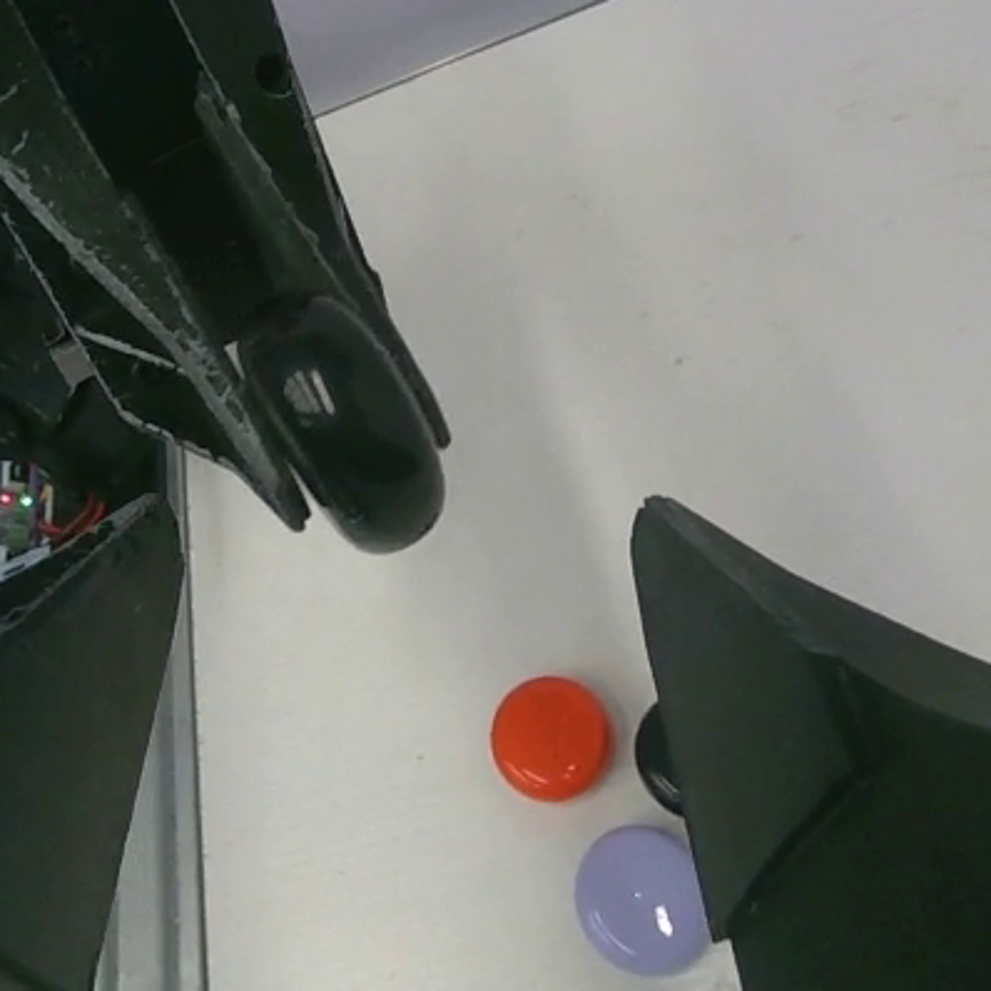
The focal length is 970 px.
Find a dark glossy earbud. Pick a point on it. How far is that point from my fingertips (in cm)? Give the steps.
Where the fingertips would meet: pixel (407, 515), depth ≈ 14.9 cm
Dark glossy earbud: pixel (327, 382), depth ≈ 15.2 cm
Forward = object depth - fingertip depth = 15.2 - 14.9 = 0.3 cm
Right of the fingertips ≈ -1.3 cm
Down from the fingertips ≈ -2.0 cm
Distance = sqrt(forward^2 + right^2 + down^2) = sqrt(0.3^2 + (-1.3)^2 + (-2.0)^2) = 2.4 cm
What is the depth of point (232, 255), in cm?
21.7
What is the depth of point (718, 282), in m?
0.495
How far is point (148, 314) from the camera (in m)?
0.180
